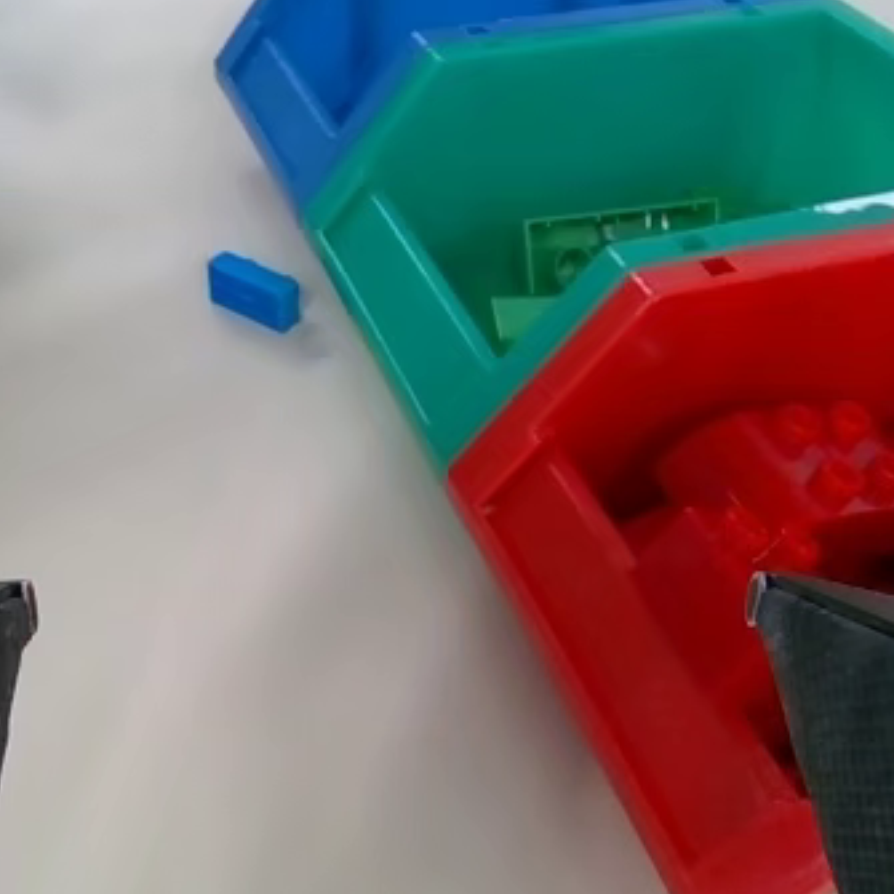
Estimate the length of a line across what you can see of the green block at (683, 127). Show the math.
Physical size ~ 17.8 cm
Endpoints: (348, 303), (876, 27)
Size in pixels = sqrt((876 - 348)**2 + (303 - 27)**2) = 596 px
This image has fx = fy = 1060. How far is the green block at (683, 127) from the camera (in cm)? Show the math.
Distance = focal length * physical size / size in pixels = 1060 * 17.8 / 596 = 31.7 cm
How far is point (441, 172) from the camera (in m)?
0.32
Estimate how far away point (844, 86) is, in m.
0.32
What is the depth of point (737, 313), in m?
0.23
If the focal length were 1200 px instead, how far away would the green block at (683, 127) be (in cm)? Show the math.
Distance = focal length * physical size / size in pixels = 1200 * 17.8 / 596 = 35.8 cm
